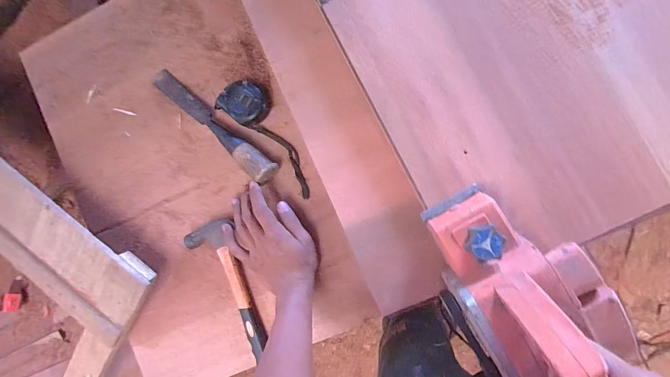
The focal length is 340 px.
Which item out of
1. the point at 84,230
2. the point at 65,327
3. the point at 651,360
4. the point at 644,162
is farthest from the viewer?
the point at 651,360

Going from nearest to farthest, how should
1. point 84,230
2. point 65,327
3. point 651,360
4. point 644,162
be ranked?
point 644,162, point 84,230, point 65,327, point 651,360

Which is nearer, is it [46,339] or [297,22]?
[297,22]

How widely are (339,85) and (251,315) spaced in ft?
1.170

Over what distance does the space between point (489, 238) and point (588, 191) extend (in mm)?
155

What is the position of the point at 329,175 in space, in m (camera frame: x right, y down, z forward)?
(-0.008, -0.017, 0.456)

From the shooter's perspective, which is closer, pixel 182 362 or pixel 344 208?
pixel 344 208

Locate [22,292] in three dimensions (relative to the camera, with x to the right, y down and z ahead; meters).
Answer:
(-0.713, 0.236, 0.780)

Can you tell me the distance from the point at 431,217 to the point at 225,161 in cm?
31.1

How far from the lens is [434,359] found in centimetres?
59.3

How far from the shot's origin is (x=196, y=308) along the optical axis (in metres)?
0.548

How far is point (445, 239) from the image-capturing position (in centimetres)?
37.0

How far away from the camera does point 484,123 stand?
0.409 m

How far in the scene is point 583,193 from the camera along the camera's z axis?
15.41 inches

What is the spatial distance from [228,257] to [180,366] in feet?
0.687

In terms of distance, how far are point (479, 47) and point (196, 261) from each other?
1.632 ft

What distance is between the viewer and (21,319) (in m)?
0.815

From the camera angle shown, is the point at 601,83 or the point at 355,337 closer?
the point at 601,83

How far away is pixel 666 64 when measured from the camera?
1.261ft

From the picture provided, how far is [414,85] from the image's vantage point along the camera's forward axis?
0.417 metres

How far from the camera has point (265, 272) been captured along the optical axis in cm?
48.0

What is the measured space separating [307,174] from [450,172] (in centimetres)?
20.5

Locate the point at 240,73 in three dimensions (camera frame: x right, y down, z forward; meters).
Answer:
(-0.147, -0.177, 0.530)
